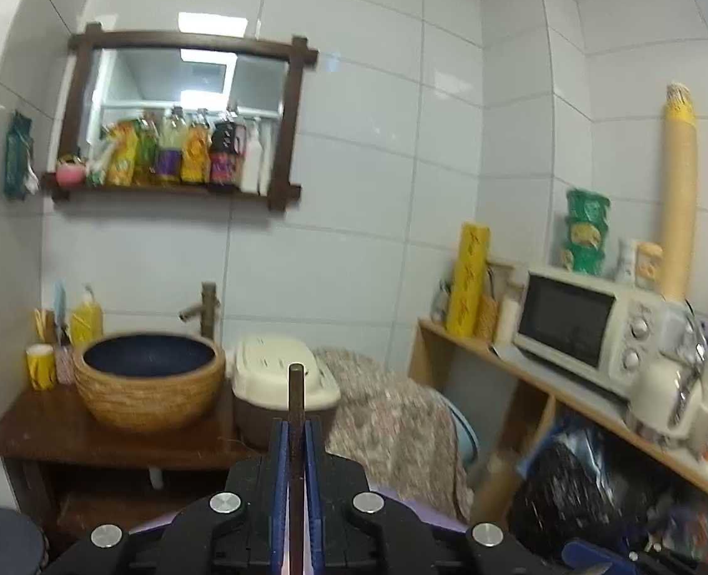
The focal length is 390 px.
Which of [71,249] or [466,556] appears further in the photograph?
[71,249]

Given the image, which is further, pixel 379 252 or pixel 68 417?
pixel 379 252

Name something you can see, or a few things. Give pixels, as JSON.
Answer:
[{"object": "brown chopstick", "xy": [295, 537]}]

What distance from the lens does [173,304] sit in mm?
1052

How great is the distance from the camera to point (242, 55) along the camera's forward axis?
100.0 cm

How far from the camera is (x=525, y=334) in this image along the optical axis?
1.035 m

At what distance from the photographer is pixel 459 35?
127.3cm

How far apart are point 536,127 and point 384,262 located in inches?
28.61

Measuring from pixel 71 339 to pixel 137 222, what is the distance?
1.297ft

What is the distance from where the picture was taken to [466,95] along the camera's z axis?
1.325 meters

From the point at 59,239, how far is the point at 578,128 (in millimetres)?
1716

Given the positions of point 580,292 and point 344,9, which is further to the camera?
point 344,9

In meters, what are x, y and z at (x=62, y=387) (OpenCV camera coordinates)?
(-0.787, 0.256, 0.793)

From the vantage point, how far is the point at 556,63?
3.366ft

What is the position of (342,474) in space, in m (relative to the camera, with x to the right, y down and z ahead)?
(-0.002, 0.048, 0.090)

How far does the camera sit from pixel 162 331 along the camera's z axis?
1047mm

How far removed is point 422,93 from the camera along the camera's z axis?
4.116ft
